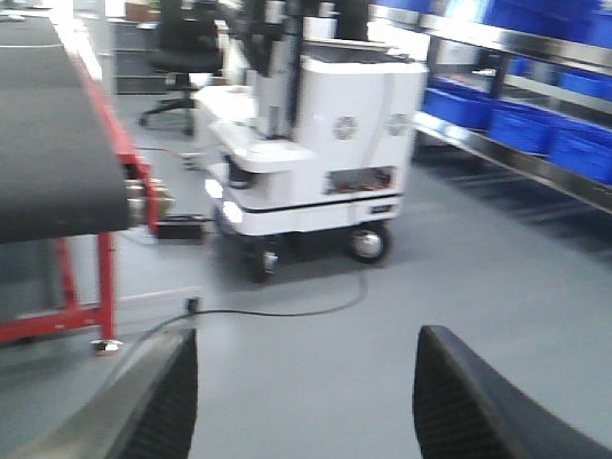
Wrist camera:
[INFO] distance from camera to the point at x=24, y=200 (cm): 88
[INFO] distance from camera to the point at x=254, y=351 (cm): 179
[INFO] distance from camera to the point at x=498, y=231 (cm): 287
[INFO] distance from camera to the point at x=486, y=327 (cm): 206
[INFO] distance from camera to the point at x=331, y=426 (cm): 154
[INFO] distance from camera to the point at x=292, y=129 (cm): 210
